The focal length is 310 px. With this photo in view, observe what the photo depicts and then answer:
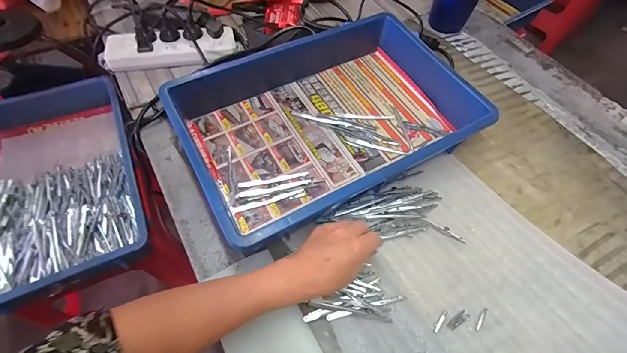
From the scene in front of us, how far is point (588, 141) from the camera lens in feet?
1.861

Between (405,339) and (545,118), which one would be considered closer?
(405,339)

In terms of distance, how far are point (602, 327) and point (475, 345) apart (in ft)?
0.533

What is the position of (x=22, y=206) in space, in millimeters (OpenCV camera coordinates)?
(-534, 55, 576)

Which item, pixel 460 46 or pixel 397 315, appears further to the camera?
pixel 460 46

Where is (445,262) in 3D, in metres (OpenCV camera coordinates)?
(0.182, 0.118, 0.432)

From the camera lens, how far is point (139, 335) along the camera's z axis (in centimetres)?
27.9

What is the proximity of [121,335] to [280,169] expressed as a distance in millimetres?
285

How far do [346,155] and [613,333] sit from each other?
0.407 meters

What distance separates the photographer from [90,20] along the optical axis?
2.302 feet

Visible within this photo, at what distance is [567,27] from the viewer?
1.779m

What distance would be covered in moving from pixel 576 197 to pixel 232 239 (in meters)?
0.537

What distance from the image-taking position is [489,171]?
52.2cm

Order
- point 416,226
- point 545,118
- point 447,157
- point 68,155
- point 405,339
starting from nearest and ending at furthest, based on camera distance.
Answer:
point 405,339
point 416,226
point 447,157
point 545,118
point 68,155

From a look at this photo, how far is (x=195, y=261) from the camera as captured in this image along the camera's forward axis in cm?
41.3

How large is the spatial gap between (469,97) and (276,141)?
0.325 metres

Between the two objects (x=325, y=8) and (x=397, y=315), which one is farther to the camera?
(x=325, y=8)

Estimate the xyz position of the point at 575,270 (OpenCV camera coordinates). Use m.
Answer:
(0.357, 0.127, 0.425)

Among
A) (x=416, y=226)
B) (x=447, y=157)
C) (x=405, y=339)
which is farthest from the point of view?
(x=447, y=157)

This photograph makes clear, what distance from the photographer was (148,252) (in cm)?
57.6

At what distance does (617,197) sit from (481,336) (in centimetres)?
35.6

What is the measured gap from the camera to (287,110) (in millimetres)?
558

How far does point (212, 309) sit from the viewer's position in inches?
12.02
